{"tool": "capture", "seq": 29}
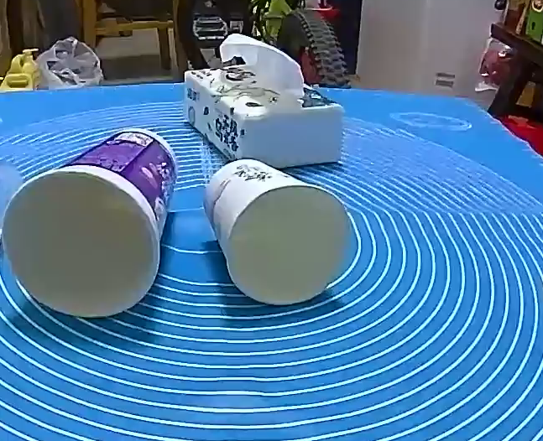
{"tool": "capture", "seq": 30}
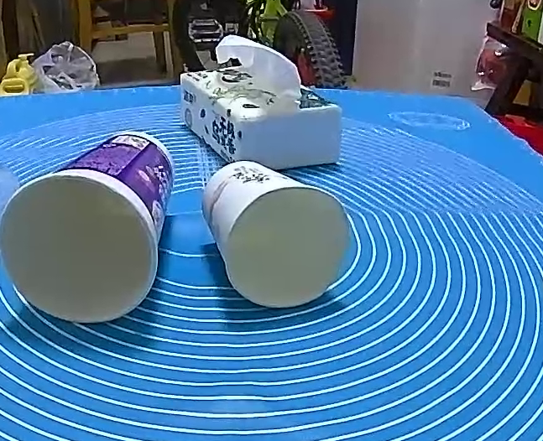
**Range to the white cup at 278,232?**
31.5 centimetres

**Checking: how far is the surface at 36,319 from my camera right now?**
30.8 centimetres

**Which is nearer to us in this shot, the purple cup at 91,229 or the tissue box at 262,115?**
The purple cup

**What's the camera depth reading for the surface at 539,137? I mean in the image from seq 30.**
116.6 centimetres

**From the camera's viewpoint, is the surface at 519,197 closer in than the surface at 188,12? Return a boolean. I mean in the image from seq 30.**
True

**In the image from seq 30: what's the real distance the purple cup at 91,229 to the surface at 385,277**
17.6 centimetres

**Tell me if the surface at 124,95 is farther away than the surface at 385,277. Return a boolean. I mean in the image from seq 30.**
True

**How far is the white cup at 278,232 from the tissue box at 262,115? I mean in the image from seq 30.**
17.6 centimetres

